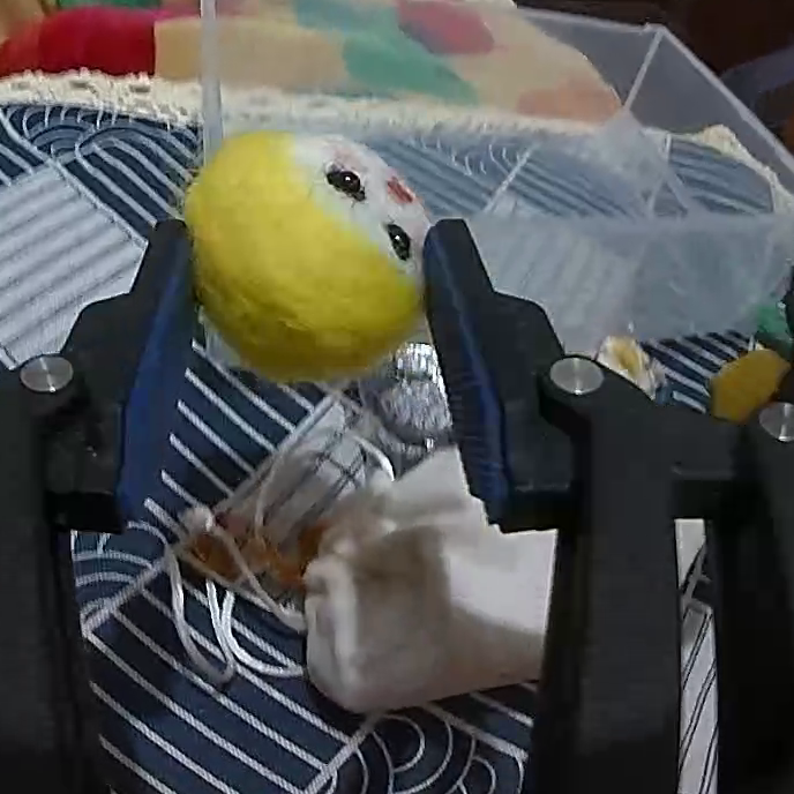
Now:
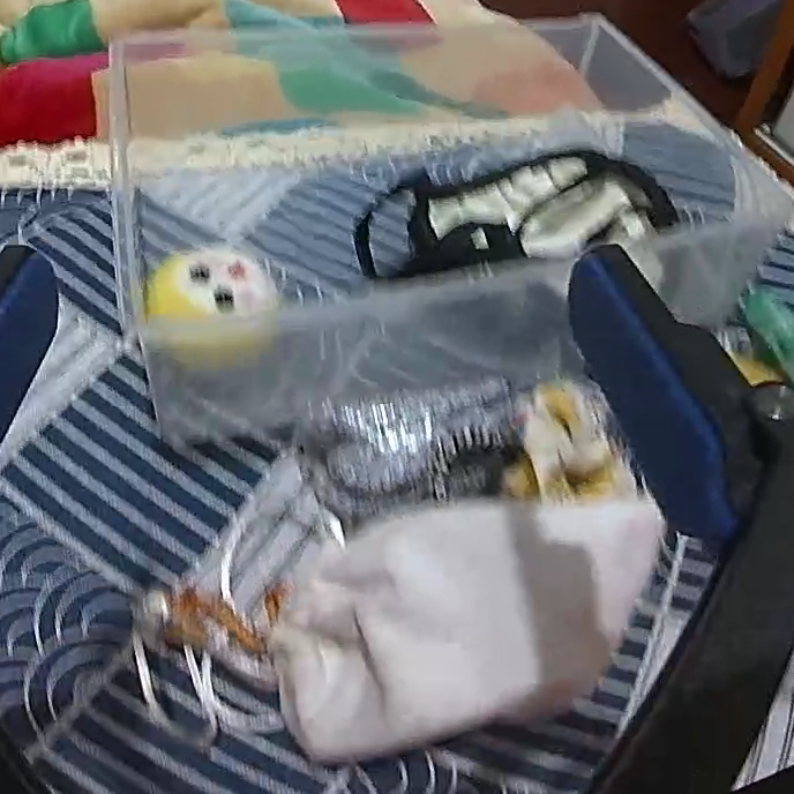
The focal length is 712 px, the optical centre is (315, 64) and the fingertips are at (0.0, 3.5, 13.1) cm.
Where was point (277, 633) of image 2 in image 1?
[316, 567]
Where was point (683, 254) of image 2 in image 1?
[720, 251]
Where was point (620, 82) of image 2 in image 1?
[679, 93]
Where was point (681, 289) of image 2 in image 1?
[715, 287]
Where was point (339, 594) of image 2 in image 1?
[388, 530]
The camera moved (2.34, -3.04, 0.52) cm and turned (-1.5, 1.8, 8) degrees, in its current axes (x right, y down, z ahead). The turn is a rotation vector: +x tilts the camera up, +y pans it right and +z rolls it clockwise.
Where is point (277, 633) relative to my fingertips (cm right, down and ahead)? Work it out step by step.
In image 1: (316, 567)
Lens distortion: too large to triangulate
Estimated depth: about 14.4 cm
Right of the camera: about -1.0 cm
Down from the camera: about 15.1 cm
Offset = (right, down, depth) - fingertips = (-1.0, 15.1, 14.4) - (0.0, 3.5, 13.1) = (-1.0, 11.6, 1.3) cm
Would the fingertips close on that exact spot? no
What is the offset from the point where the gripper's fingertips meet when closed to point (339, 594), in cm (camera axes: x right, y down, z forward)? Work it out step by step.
In image 1: (388, 530)
Lens distortion: too large to triangulate
Estimated depth: about 13.8 cm
Right of the camera: about 0.6 cm
Down from the camera: about 12.9 cm
Offset = (right, down, depth) - fingertips = (0.6, 12.9, 13.8) - (0.0, 3.5, 13.1) = (0.6, 9.4, 0.7) cm
Would the fingertips close on that exact spot? no
